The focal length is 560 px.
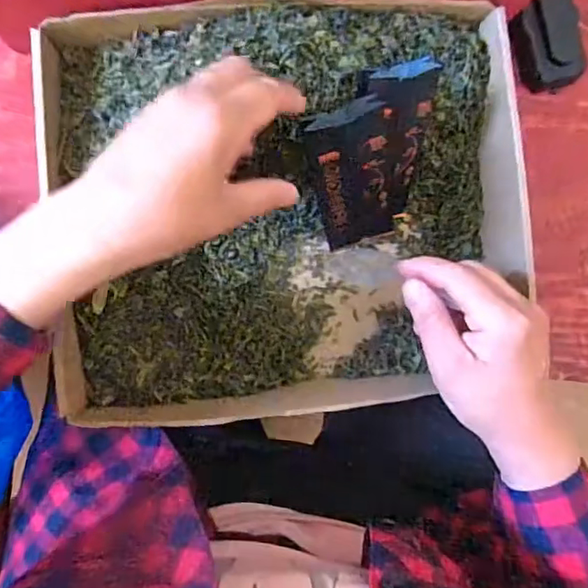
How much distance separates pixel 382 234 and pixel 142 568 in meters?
0.294

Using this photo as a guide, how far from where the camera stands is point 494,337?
334 mm

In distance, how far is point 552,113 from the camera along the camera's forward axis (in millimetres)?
510

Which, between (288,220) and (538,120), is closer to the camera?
(288,220)

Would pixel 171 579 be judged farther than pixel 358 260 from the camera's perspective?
No

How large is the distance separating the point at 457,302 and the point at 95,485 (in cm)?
34.7

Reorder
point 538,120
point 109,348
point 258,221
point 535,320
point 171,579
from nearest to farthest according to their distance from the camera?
point 171,579, point 535,320, point 109,348, point 258,221, point 538,120

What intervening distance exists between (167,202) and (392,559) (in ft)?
0.738

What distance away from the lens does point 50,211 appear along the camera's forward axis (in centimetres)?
26.3

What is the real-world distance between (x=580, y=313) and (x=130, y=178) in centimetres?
39.7

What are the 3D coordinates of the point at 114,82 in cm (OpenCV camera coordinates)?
(-12.7, -14.9, 38.3)

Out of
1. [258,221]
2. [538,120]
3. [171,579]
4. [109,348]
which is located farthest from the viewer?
[538,120]

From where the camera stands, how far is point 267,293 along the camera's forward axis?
0.447 m

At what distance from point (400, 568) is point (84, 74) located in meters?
0.379

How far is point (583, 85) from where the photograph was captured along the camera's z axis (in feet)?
1.641

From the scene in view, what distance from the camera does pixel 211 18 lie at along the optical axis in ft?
1.252

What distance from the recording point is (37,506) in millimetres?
493

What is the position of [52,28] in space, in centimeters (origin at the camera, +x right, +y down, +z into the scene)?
(-17.1, -18.8, 38.2)

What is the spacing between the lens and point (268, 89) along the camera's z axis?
290 mm

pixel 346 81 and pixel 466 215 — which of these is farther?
pixel 466 215

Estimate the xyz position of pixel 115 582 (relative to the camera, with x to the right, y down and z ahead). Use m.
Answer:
(-0.091, 0.146, 0.283)

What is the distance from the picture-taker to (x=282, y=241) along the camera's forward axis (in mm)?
447

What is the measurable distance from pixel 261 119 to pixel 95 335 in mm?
203
